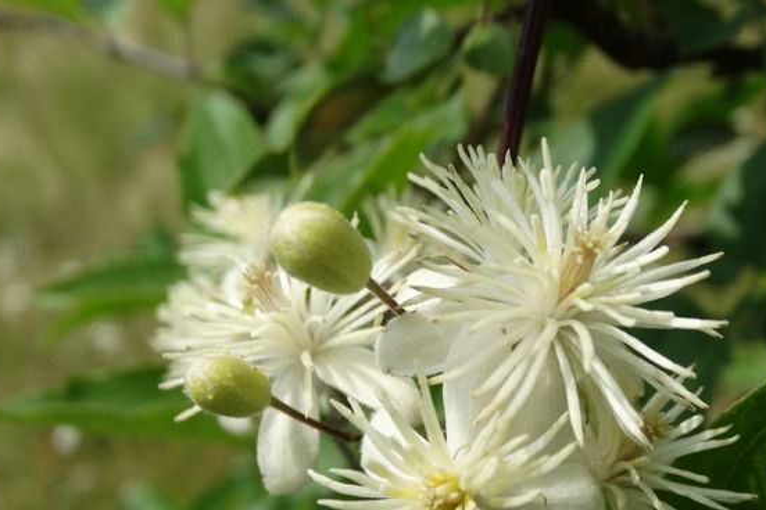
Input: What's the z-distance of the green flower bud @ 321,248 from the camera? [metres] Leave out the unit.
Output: 0.090
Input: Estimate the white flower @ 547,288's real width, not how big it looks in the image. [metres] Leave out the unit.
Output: 0.024
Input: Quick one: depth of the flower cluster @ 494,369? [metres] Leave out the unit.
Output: 0.092
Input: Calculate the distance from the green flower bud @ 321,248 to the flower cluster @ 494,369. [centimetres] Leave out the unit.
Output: 1.4
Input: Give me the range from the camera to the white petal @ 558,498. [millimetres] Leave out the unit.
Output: 89
